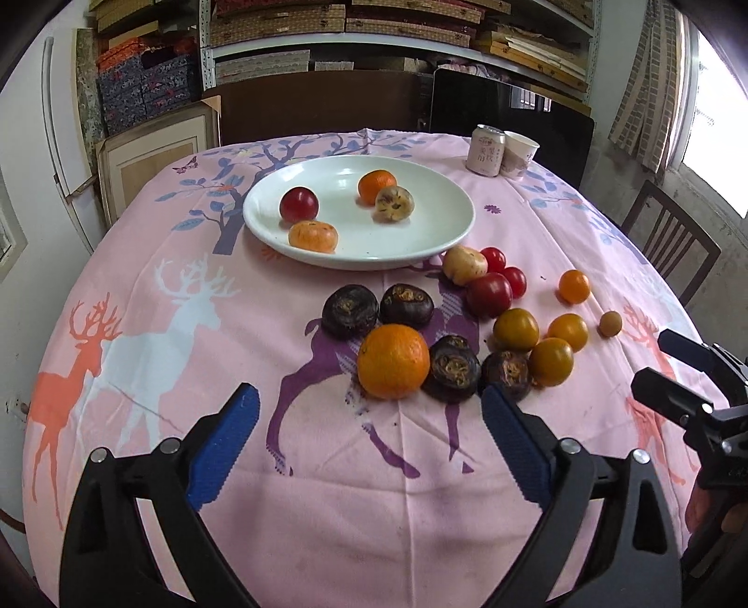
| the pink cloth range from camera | 13.6cm. |
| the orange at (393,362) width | 4.3cm. |
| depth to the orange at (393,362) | 15.7cm. |
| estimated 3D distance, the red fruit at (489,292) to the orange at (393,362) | 11.0cm. |
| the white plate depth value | 31.3cm. |
